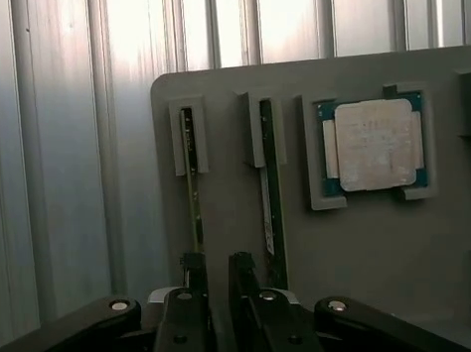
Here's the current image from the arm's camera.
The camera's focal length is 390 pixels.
Input: Could you estimate how far the square silver processor chip is from the camera (inches)? Answer in JSON.
Output: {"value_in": 7.4}
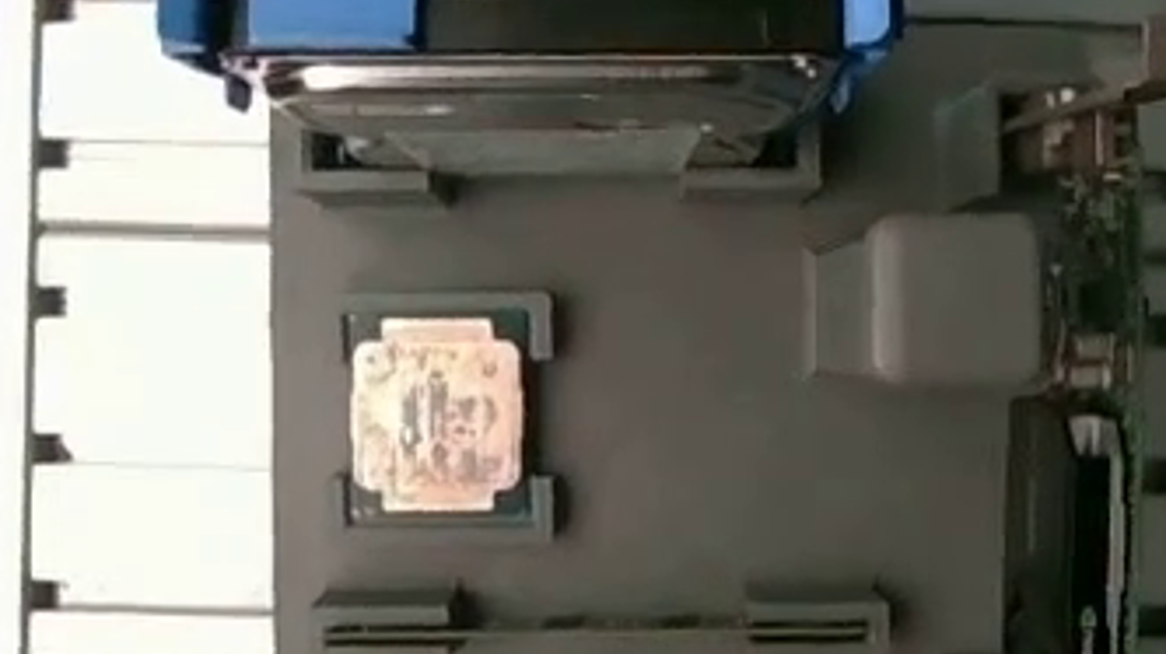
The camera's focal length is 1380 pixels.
Input: Could you estimate how far the processor chip seen at (432, 379) is from the camera (inches)? Answer in JSON.
Output: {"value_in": 13.8}
